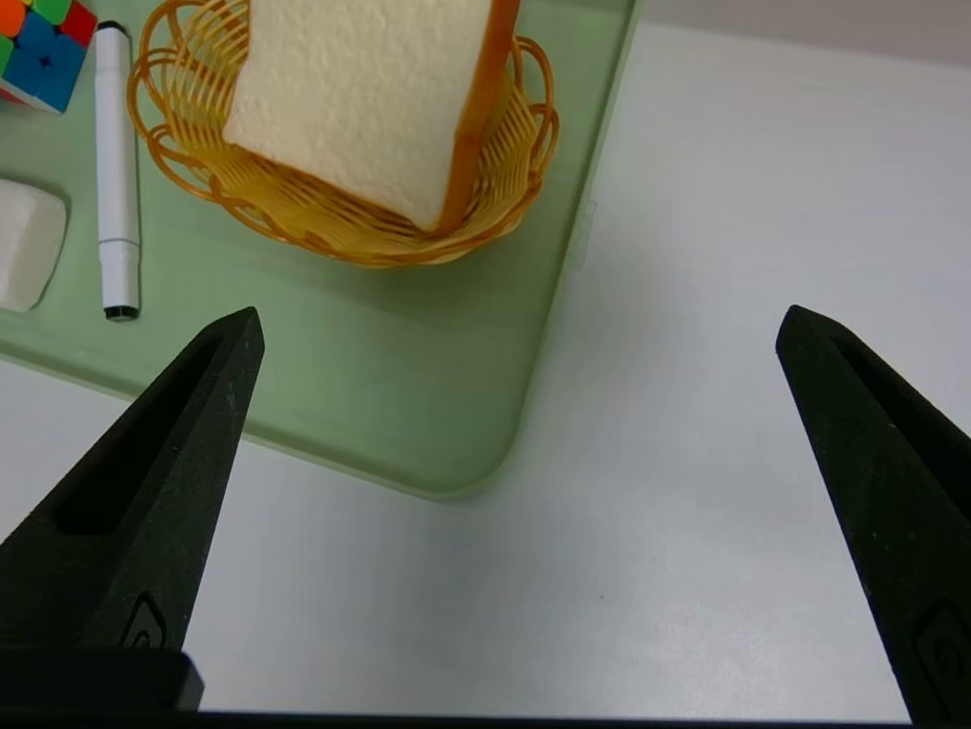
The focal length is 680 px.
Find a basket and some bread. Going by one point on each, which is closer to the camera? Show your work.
Basket: at (280, 200), depth ≈ 28.2 cm
Bread: at (373, 73), depth ≈ 25.1 cm
Compare the depths: 25.1 < 28.2
Closer to the camera: bread
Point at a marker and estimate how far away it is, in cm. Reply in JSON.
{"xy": [118, 209], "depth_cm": 32.1}
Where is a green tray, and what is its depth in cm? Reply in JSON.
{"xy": [400, 346], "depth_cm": 29.7}
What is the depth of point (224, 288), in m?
0.318
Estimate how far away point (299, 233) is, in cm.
26.0
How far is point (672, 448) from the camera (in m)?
0.271
